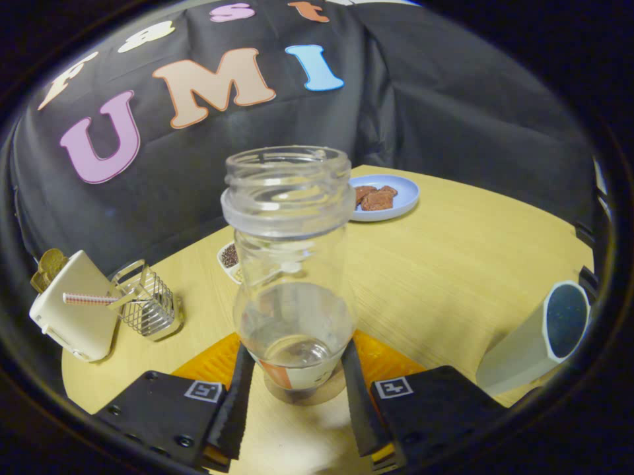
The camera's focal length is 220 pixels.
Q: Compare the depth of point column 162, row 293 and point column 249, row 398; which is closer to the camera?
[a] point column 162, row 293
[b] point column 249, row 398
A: b
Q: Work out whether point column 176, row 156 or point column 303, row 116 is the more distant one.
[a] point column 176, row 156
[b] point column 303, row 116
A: b
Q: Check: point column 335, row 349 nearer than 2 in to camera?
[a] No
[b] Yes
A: a
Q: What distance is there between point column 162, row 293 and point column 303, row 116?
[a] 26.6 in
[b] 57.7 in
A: a
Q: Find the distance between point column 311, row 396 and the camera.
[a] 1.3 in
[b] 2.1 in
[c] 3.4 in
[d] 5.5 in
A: d
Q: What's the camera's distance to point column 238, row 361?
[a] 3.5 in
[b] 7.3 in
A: a
